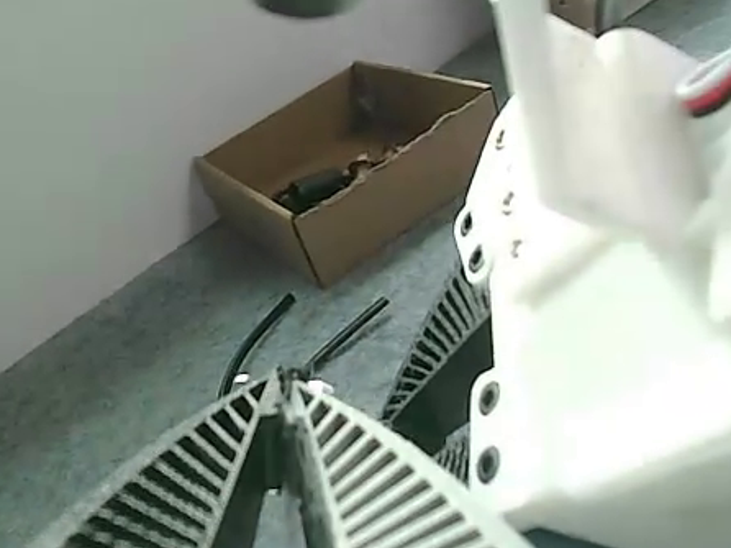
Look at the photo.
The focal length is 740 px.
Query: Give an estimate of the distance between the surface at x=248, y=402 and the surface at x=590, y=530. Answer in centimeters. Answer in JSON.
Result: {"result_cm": 5.4}
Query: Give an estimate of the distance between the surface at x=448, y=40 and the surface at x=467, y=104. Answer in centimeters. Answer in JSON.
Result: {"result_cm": 21.6}
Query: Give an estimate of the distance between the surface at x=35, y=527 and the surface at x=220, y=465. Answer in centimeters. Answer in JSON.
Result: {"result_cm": 29.7}
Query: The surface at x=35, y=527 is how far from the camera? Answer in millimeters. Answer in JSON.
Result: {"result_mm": 344}
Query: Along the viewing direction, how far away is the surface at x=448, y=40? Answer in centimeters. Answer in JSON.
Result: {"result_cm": 62.7}
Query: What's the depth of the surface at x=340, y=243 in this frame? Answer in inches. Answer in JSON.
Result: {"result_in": 16.5}
